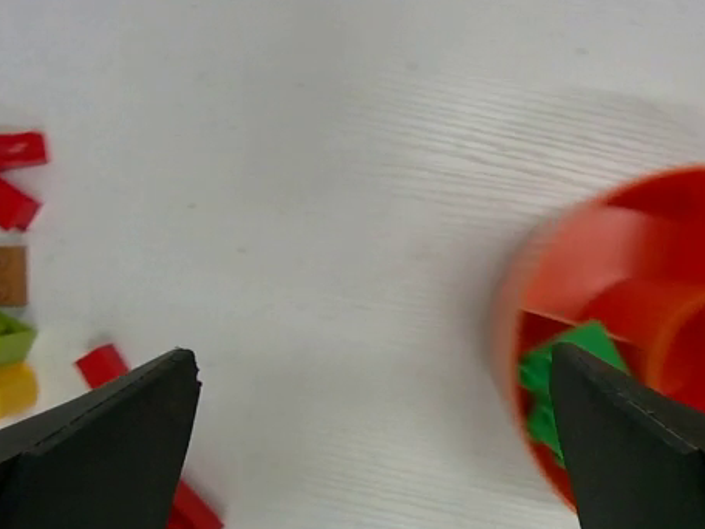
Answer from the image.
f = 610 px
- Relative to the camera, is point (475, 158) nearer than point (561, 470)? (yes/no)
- No.
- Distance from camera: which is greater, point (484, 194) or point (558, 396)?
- Point (484, 194).
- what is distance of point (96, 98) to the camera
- 13.1 in.
